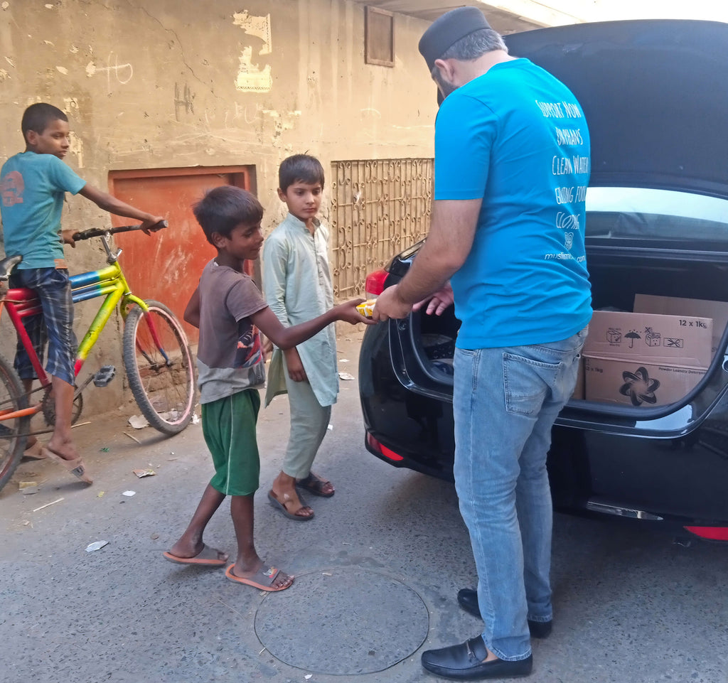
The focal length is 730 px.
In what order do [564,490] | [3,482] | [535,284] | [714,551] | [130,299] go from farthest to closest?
1. [130,299]
2. [3,482]
3. [714,551]
4. [564,490]
5. [535,284]

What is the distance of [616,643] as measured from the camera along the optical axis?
8.41 ft

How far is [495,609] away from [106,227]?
11.7 ft

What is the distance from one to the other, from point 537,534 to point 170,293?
146 inches

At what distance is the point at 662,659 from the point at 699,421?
825 millimetres

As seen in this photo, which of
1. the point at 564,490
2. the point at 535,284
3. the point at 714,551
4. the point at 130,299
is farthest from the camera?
the point at 130,299

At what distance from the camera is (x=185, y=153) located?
518 cm

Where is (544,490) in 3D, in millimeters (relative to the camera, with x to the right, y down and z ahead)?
(607, 502, 2473)

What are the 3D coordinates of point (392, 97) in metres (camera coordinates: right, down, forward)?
(0.28, -2.47, 7.43)

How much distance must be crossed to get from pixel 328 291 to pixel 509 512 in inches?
60.5

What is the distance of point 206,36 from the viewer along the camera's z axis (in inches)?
205

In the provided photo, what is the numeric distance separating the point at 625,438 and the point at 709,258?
2.52ft

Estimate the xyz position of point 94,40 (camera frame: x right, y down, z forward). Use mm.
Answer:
(-1640, -1832, 4477)

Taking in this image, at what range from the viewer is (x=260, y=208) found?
2.74 metres

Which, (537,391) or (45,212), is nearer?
(537,391)

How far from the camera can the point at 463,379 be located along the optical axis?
223 centimetres

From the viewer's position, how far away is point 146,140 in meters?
4.86

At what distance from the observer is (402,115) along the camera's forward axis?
7617 mm

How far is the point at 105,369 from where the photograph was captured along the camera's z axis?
4.34 metres

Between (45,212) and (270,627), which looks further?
(45,212)

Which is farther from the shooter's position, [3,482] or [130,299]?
[130,299]

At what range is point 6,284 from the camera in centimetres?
361

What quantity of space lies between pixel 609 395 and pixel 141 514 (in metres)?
2.24
